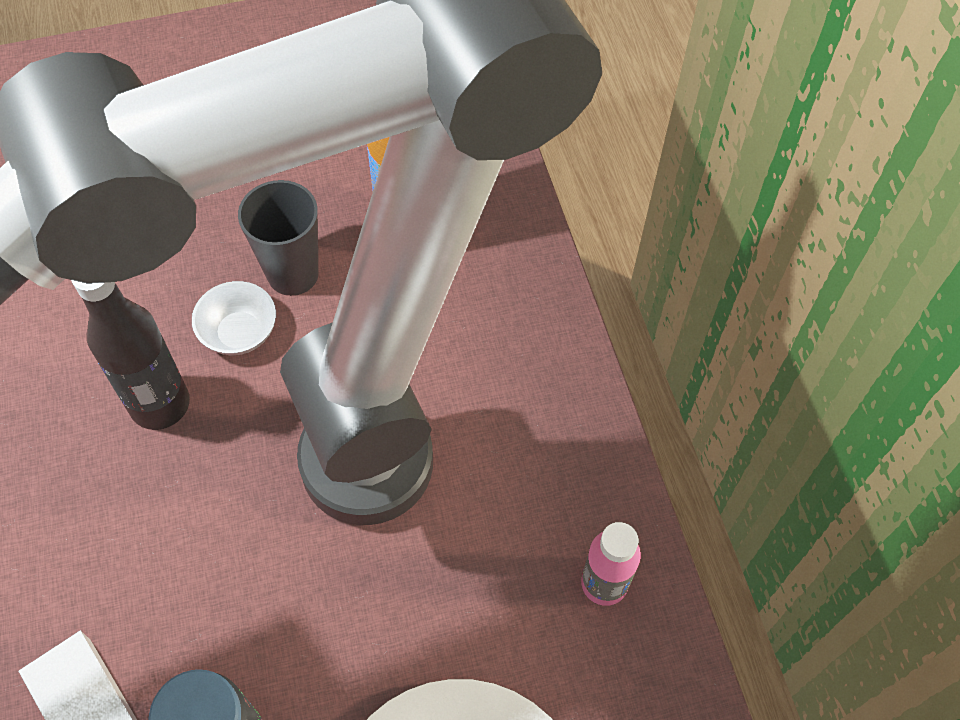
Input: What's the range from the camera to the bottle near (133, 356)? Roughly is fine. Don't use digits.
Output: ninety-seven centimetres
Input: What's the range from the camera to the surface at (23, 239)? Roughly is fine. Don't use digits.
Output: sixty-seven centimetres
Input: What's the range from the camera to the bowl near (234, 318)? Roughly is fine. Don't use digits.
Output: one hundred fifteen centimetres
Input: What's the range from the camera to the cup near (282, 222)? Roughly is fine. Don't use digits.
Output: one hundred fifteen centimetres
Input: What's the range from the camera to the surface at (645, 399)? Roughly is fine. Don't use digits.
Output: two hundred fourteen centimetres
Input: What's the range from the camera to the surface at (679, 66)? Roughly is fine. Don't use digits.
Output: two hundred fifty-four centimetres
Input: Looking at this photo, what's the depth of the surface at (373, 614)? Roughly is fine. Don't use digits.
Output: one hundred one centimetres
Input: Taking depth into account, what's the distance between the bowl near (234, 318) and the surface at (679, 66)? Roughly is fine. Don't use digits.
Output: one hundred sixty-seven centimetres
